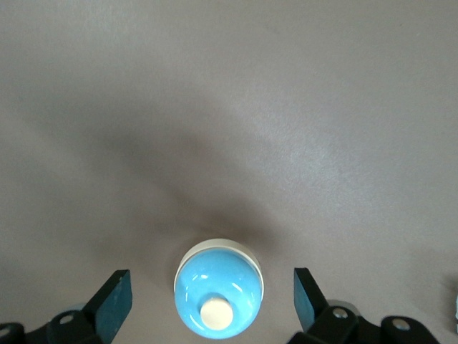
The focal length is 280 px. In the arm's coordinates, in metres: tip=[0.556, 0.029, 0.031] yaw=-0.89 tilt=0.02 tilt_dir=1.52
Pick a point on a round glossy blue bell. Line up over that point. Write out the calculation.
Round glossy blue bell: at (218, 279)
Going straight down, the gripper lands at: (213, 270)
Offset right in the image ≈ 0.004 m
Offset up in the image ≈ -0.005 m
Image right, in the arm's axes = (cos(yaw), sin(yaw)) = (cos(-0.89), sin(-0.89)) = (0.629, -0.777)
Image up, in the arm's axes = (-sin(yaw), cos(yaw)) = (0.777, 0.629)
Move = offset right × image right + offset up × image up = 0.004 × (0.629, -0.777) + (-0.005) × (0.777, 0.629) = (-0.001, -0.006) m
New position = tip + move = (0.556, 0.029) + (-0.001, -0.006) = (0.555, 0.023) m
Length of the move = √((-0.001)² + (-0.006)²) = 0.006 m
Already lined up (within 0.02 m)? 0.006 < 0.02, so yes
